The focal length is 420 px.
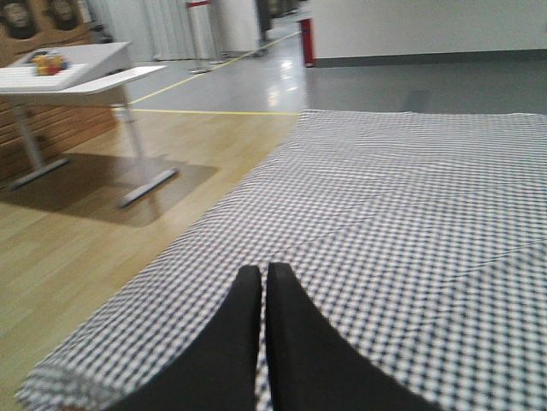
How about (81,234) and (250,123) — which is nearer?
(81,234)

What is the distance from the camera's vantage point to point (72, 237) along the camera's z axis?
225.4 cm

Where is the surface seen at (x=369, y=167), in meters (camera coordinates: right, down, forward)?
(0.283, -0.054, 1.127)

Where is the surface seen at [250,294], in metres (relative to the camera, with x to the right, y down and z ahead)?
(-0.003, 0.025, 0.097)

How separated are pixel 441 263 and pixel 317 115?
88.8 centimetres

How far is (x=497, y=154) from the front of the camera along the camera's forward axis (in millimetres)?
1106

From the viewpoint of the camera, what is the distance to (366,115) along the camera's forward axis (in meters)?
1.497

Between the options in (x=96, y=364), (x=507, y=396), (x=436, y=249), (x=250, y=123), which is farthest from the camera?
(x=250, y=123)

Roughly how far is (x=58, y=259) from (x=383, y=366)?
1895 millimetres

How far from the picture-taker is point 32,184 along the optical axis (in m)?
3.020

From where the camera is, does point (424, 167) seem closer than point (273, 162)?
Yes

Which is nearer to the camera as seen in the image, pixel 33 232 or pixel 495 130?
pixel 495 130

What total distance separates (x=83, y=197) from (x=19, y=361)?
1349mm

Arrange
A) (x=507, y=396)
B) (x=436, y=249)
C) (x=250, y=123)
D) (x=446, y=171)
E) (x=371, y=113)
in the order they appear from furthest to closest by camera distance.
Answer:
(x=250, y=123) → (x=371, y=113) → (x=446, y=171) → (x=436, y=249) → (x=507, y=396)

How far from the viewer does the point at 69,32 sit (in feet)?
11.191

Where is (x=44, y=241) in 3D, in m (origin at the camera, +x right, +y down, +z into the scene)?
(-1.152, 0.285, 2.252)

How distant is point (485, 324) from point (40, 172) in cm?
321.1

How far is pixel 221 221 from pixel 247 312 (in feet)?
2.996

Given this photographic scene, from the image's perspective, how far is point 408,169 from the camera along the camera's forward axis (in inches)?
43.03

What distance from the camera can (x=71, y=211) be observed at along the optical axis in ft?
8.377

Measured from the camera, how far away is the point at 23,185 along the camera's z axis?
9.962 ft

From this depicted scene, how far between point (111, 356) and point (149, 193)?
1.996 metres

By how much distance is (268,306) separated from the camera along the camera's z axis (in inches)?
3.95
